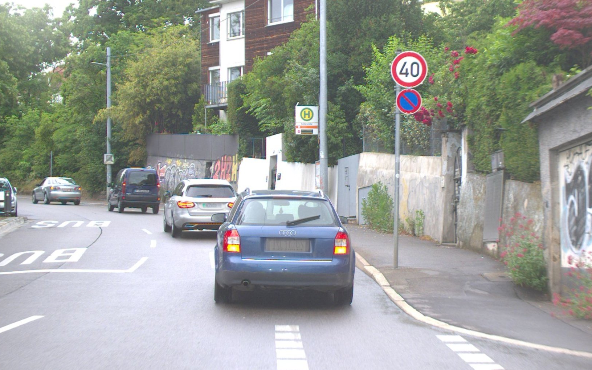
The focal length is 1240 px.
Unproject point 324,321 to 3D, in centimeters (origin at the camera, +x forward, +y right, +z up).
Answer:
(1380, 32, -150)

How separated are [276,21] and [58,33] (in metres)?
16.2

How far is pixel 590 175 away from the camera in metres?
16.9

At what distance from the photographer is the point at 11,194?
1755 inches

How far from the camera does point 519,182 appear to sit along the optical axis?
21453 mm

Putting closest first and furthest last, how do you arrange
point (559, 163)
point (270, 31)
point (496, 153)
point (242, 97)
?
point (559, 163)
point (496, 153)
point (242, 97)
point (270, 31)

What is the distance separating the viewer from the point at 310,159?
44.5 meters

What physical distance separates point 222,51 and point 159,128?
5.64 m

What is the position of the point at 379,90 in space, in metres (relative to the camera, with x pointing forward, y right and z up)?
(32.75, 2.20, 2.46)

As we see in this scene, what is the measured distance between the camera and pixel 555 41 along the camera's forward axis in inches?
861

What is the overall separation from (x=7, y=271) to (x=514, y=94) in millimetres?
9070

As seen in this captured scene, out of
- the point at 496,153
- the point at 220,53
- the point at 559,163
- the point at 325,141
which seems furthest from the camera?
the point at 220,53

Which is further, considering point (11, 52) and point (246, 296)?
point (11, 52)

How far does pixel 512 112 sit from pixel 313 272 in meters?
9.67

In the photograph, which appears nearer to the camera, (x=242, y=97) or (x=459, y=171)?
(x=459, y=171)

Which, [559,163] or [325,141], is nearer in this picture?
[559,163]

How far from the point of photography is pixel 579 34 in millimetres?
20371

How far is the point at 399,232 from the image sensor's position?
30838 millimetres

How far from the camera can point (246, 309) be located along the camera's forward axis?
14.9 metres

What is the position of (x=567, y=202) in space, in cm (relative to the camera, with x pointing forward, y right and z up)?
(1796, 393, -25)

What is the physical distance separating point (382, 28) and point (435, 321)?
26238 millimetres

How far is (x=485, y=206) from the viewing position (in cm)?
2402

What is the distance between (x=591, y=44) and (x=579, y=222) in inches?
185
